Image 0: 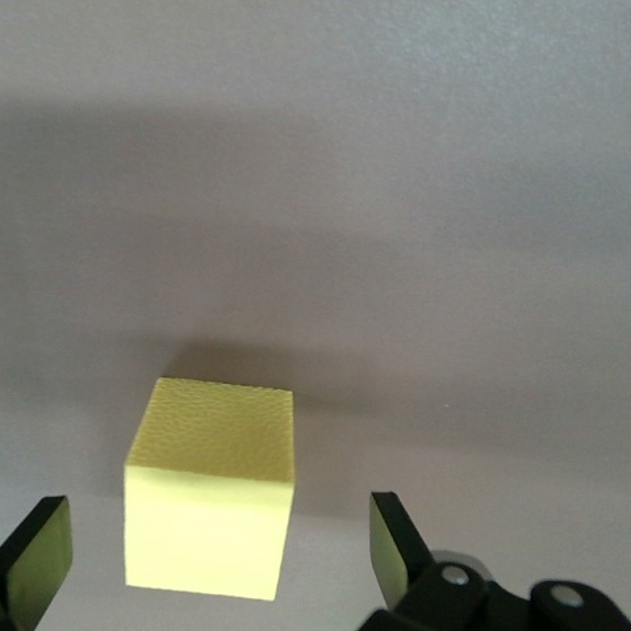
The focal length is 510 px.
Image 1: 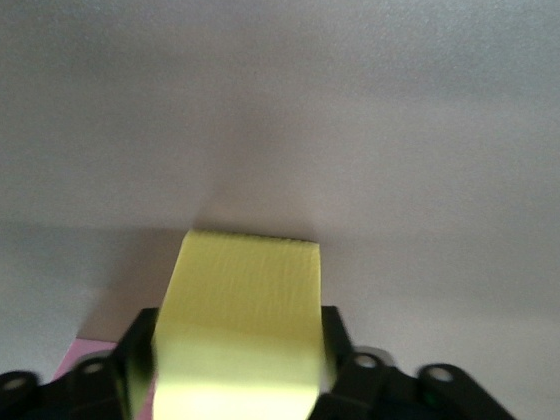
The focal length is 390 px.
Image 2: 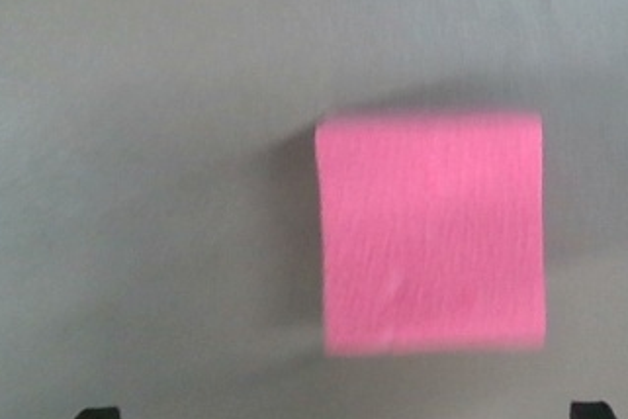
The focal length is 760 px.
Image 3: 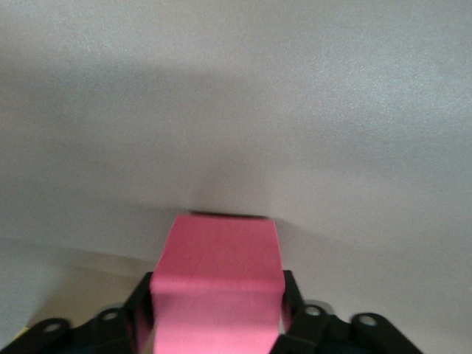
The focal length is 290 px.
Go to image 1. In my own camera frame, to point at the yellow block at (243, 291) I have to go up.
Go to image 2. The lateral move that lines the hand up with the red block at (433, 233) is 0.8 inches right.
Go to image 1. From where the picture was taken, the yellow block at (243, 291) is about 5.9 inches away.
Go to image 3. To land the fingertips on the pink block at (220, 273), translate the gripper 0.1 inches right, 0.7 inches up and 1.1 inches back.
